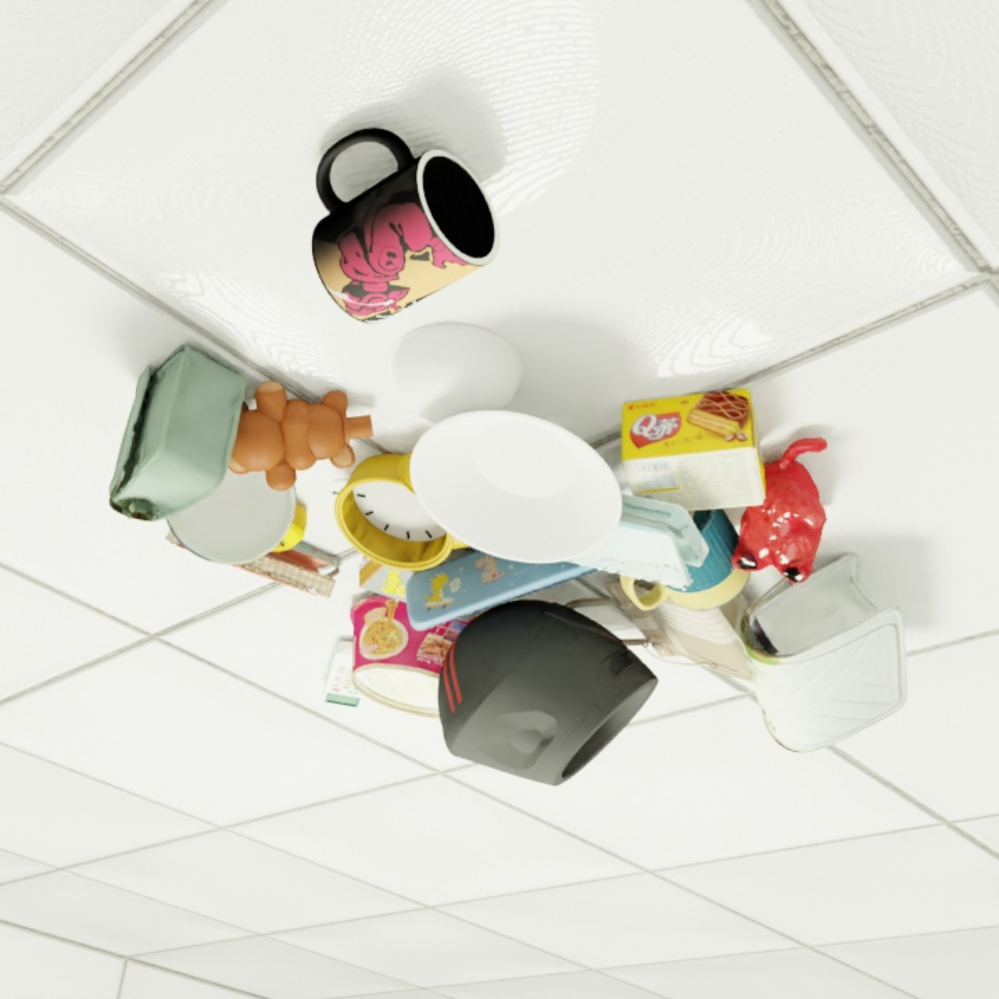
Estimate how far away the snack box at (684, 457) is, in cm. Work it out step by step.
Endpoints: (620, 454), (760, 455)
Physical size: about 11.5 cm
Apparent size = sqrt((760 - 620)^2 + (455 - 454)^2) = 140 px
Focal length: about 1270 px
Depth = focal length * physical size / apparent size = 1270 * 11.5 / 140 = 104.3 cm
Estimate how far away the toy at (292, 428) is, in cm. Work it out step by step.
Endpoints: (236, 433), (373, 433)
Physical size: about 11.6 cm
Apparent size = 373 - 236 = 137 px
Depth = focal length * physical size / apparent size = 1270 * 11.6 / 137 = 107.5 cm
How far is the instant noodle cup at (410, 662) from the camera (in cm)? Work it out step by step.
Endpoints: (350, 609), (455, 639)
Physical size: about 11.9 cm
Apparent size = sqrt((455 - 350)^2 + (639 - 609)^2) = 109 px
Depth = focal length * physical size / apparent size = 1270 * 11.9 / 109 = 138.7 cm
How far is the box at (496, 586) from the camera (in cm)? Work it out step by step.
Endpoints: (414, 627), (588, 567)
Physical size: about 17.3 cm
Apparent size = sqrt((588 - 414)^2 + (627 - 567)^2) = 184 px
Depth = focal length * physical size / apparent size = 1270 * 17.3 / 184 = 119.4 cm
